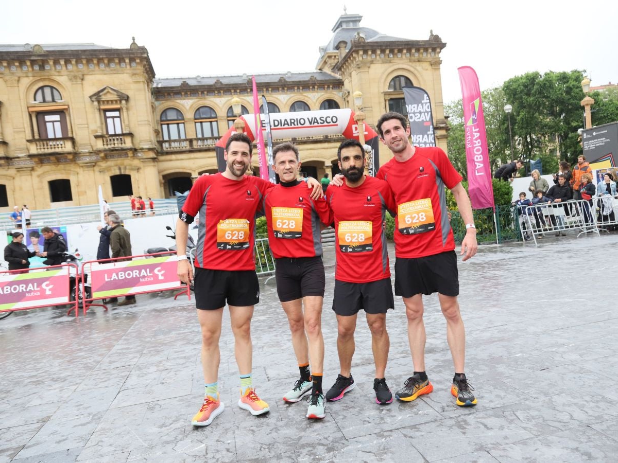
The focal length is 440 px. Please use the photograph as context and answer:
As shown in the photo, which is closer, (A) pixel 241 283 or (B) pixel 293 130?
(A) pixel 241 283

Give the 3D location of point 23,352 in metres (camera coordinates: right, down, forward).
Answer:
(-4.07, 1.73, 6.25)

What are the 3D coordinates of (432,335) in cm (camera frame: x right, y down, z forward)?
(136, 115, 480)

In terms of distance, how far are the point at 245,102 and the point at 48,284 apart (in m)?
26.6

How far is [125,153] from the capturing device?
28.8m

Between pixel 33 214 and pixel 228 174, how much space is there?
19.6 metres

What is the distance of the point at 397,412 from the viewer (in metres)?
3.10

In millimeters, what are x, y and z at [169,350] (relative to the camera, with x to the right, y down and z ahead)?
(-1726, 1466, 5396)

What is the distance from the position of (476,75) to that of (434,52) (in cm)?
2396

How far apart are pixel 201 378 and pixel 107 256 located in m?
7.58

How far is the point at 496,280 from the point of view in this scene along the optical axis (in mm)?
7469

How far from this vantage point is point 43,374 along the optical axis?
5.03 m

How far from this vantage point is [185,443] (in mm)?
2956

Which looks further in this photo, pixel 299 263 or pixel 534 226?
pixel 534 226

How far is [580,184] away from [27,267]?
15.3m

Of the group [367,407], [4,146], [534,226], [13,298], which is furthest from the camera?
[4,146]

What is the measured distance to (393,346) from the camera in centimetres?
457

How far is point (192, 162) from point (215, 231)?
96.9 feet

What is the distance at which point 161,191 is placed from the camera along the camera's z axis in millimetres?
30678

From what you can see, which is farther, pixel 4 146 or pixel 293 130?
pixel 4 146

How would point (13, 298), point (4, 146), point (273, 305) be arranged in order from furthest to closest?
point (4, 146), point (13, 298), point (273, 305)

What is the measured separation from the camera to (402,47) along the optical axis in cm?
3200

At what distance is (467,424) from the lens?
2.82 meters
